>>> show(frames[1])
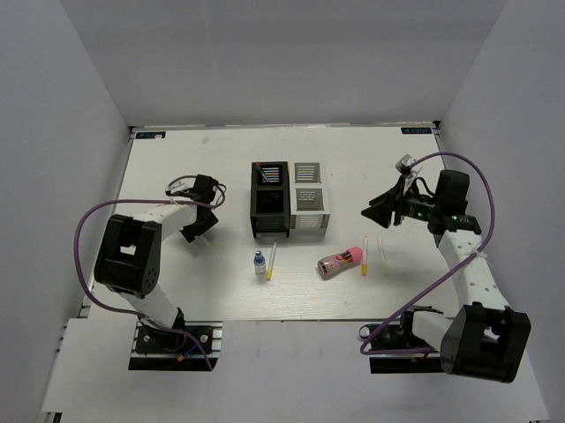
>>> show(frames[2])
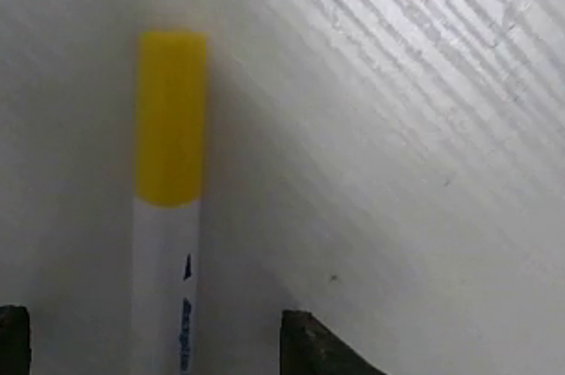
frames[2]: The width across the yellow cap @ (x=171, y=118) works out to 12 mm.
